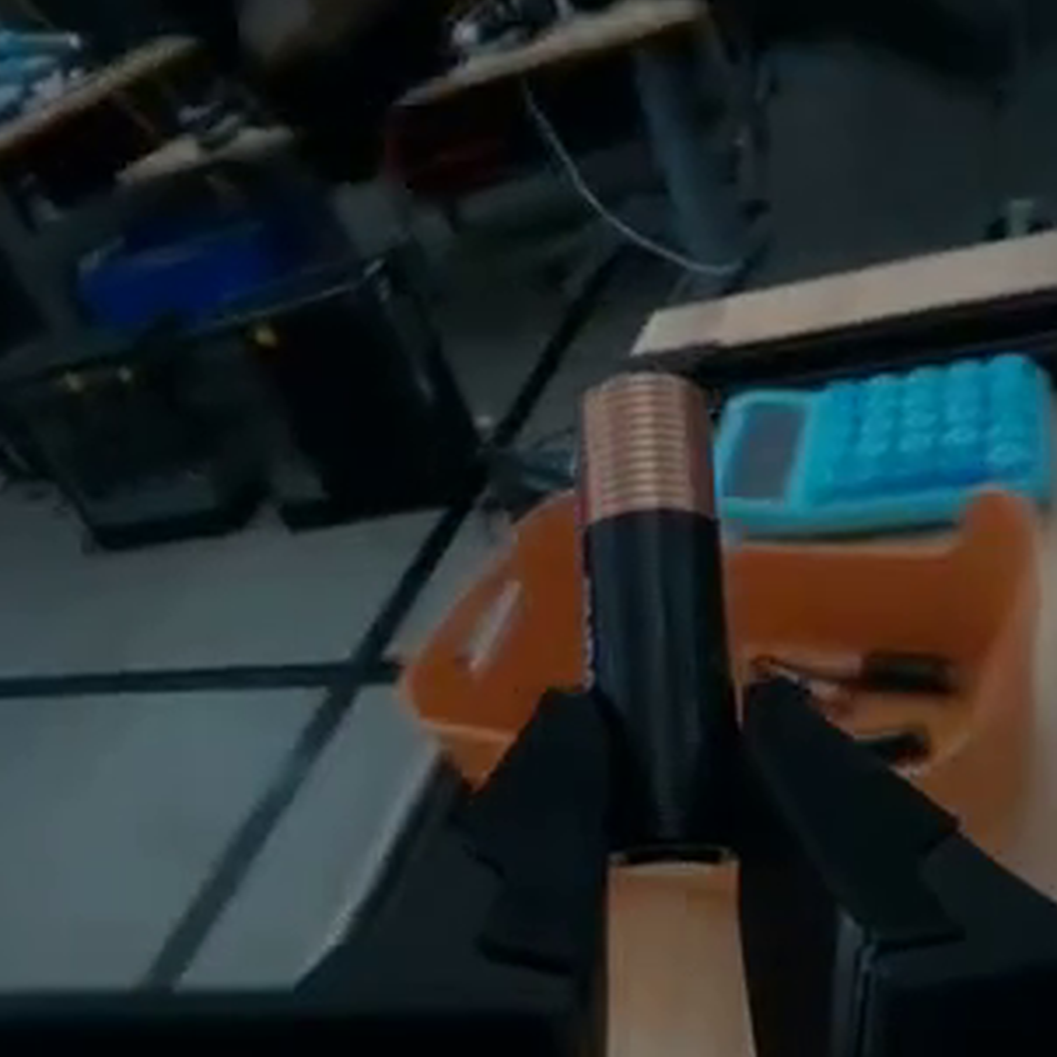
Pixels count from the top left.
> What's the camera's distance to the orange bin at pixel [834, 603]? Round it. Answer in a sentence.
The orange bin at pixel [834, 603] appears at a camera distance of 0.44m.
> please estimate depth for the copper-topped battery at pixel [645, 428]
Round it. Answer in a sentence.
Along the camera's viewing axis, the copper-topped battery at pixel [645, 428] is 0.12m out.
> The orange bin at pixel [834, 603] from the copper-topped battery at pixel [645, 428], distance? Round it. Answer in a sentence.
Taking depth into account, the orange bin at pixel [834, 603] and the copper-topped battery at pixel [645, 428] are 0.34m apart.
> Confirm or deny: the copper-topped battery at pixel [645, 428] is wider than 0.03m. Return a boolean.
false
